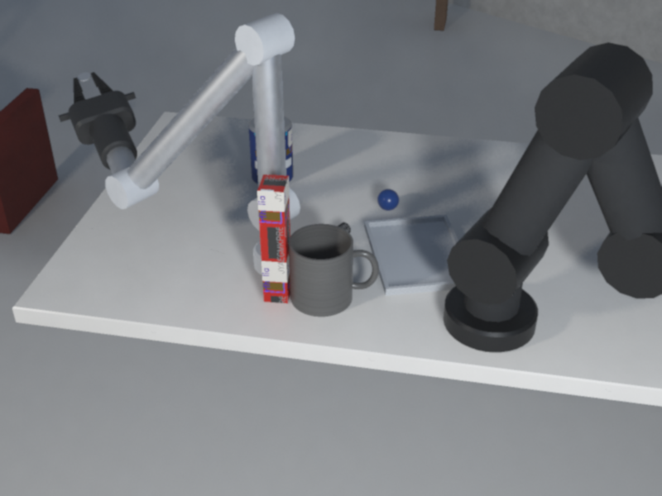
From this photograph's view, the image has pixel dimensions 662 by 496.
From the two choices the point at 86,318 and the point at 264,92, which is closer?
the point at 264,92

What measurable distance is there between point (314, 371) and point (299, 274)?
1.076 metres

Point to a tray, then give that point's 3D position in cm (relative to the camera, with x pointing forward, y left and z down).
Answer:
(412, 253), at (133.4, -12.6, 0.8)

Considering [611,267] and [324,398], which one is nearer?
[611,267]

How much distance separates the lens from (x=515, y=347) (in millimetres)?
1150

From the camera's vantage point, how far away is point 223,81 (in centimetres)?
112.3

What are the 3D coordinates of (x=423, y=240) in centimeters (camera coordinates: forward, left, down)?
(136.3, -14.6, -1.2)

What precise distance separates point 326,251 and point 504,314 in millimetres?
274

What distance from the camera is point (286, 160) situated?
1478 millimetres

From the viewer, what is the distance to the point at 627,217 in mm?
1020

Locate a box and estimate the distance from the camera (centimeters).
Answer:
(275, 236), 117.2 centimeters

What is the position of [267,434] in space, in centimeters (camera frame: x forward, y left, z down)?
(204.6, 15.1, 44.4)

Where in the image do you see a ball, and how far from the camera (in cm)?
[388, 199], 141.5 cm

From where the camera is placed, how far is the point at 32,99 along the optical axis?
277.3 centimetres

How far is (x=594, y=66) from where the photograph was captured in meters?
0.911

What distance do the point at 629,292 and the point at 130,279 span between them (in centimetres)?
70.6

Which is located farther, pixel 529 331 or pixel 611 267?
pixel 529 331

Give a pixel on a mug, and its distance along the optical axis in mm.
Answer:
(324,277), 1174 mm

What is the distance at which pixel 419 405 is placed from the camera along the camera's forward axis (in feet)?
6.963

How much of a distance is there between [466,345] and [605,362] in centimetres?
18.3

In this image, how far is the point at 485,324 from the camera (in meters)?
1.147
